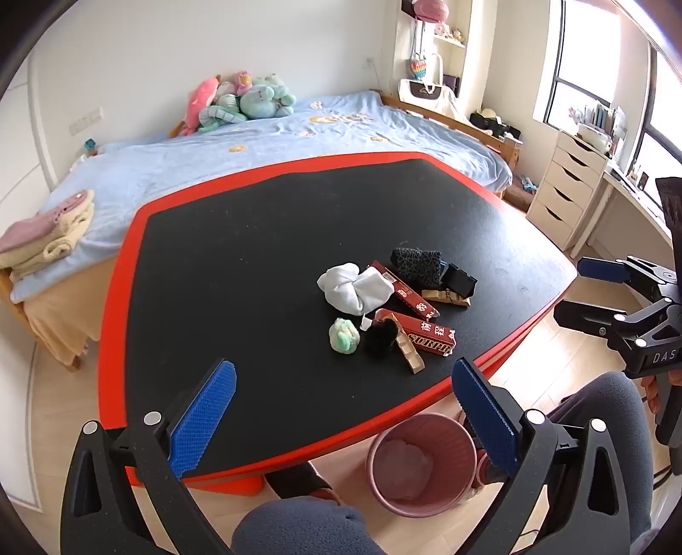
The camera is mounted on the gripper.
1. Estimate depth: the point at 510,124. Give it in mm. Leave out the unit.
1592
2. please estimate depth for the point at 426,422
Give it in mm. Leave out the unit.
466
3. camera to the point at 276,362 distance pls
Give it in mm. Leave out the unit.
227
4. I'd like the distance from the camera to the point at 490,395. Give it in mm. Leave out the unit.
79
5. How far is the point at 510,124 located from the point at 218,357? Give it in mm. Leave out the unit.
2531
